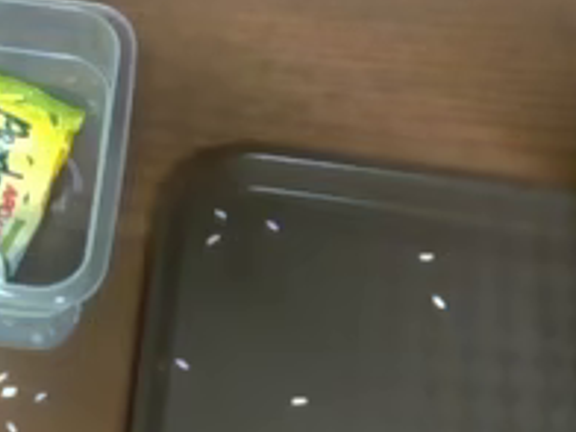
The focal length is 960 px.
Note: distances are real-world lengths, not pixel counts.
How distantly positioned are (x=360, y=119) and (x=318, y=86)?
0.088 ft

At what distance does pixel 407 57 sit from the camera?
0.533 meters

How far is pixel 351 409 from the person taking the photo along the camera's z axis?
0.443 m

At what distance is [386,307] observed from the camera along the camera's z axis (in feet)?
1.534

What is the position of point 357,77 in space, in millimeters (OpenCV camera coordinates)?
(32, -70, 521)

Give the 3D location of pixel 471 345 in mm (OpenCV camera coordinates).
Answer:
(81, 60, 469)

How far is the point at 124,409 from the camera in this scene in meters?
0.421

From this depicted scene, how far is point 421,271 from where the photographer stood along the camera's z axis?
0.479 m

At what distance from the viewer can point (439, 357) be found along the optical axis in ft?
1.517

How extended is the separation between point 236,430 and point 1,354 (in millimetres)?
112

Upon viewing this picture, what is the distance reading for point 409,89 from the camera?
52.4 centimetres

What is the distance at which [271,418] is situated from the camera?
0.433 m

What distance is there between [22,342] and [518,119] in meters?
0.278

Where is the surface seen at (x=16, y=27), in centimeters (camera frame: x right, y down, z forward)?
(-11.4, -8.0, 39.6)

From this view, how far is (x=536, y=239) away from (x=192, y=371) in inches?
7.09

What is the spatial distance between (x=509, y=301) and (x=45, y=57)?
0.800ft

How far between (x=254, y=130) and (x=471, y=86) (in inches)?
4.60

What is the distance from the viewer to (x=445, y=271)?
1.580 ft
